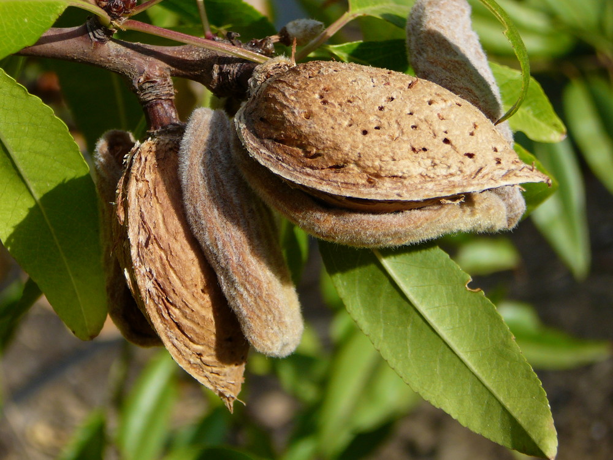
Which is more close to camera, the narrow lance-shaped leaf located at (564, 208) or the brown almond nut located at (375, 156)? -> the brown almond nut
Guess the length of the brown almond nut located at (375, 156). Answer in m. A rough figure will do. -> 0.03 metres
